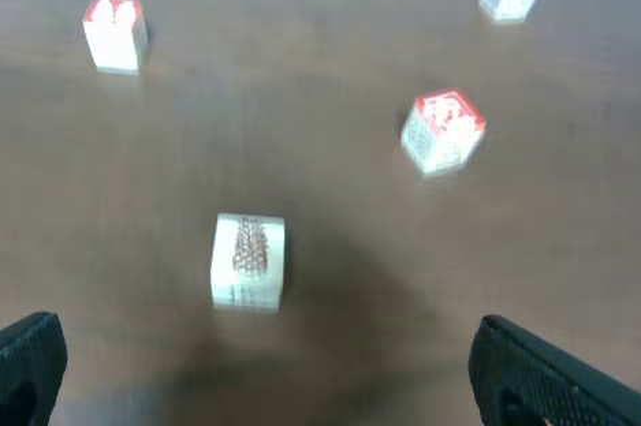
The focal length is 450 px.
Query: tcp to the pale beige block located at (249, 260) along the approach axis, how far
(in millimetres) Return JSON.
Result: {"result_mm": 85}
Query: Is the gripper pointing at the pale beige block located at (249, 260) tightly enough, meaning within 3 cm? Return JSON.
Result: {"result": false}
